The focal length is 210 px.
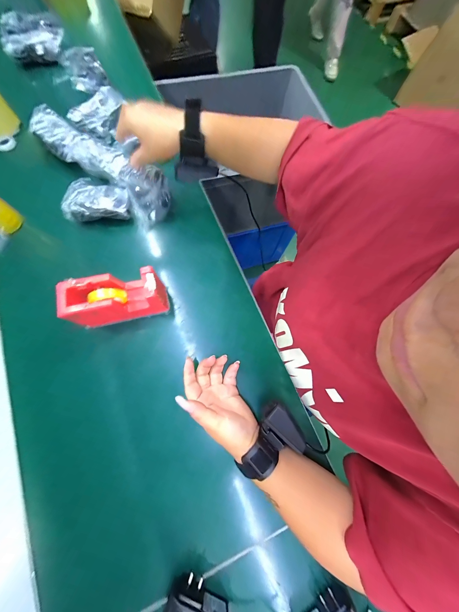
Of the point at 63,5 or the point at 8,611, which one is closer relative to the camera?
the point at 8,611

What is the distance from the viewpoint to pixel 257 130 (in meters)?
0.300

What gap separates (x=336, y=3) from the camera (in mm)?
1626

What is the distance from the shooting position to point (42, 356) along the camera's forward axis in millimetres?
348

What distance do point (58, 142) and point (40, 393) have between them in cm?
46.0

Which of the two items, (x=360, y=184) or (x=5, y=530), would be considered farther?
(x=5, y=530)

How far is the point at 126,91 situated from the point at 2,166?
69.6cm

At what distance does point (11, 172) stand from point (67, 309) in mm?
451

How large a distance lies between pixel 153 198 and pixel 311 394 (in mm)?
393

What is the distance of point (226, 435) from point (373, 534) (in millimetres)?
177

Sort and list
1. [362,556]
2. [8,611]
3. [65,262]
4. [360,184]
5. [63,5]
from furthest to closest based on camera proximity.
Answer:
[63,5], [65,262], [8,611], [362,556], [360,184]

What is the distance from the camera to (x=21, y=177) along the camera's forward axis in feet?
1.568

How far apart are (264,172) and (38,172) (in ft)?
1.793

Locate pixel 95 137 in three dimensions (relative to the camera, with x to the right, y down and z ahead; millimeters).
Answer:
(-275, -347, 428)

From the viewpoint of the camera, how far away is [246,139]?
0.306 m

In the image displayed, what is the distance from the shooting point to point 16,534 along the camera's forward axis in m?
0.280

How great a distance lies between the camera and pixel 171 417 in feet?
1.579

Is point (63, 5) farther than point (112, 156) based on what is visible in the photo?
Yes

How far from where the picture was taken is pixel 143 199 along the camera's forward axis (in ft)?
1.204

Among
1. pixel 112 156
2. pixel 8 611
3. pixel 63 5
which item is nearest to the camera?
pixel 8 611

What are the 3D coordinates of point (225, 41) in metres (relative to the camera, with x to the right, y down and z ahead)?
(-0.028, -2.044, 1.605)

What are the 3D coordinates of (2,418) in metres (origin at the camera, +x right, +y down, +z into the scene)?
(-0.330, 0.163, 0.302)

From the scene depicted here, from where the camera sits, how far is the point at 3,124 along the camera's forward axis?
424mm
